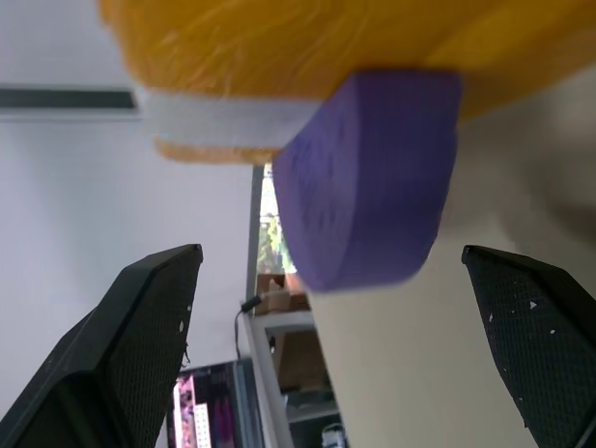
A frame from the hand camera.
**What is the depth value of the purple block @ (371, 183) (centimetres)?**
7.8 centimetres.

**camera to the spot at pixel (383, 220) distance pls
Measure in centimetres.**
Roughly 8.4 centimetres from the viewpoint.

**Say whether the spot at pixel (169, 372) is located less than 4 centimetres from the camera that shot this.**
no

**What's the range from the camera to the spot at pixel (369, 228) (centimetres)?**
That's 8.4 centimetres.

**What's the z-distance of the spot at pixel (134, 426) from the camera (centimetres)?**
The camera is 6.3 centimetres from the spot at pixel (134, 426).

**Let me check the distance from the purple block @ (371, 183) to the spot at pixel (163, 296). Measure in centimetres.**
Estimated: 4.8 centimetres.

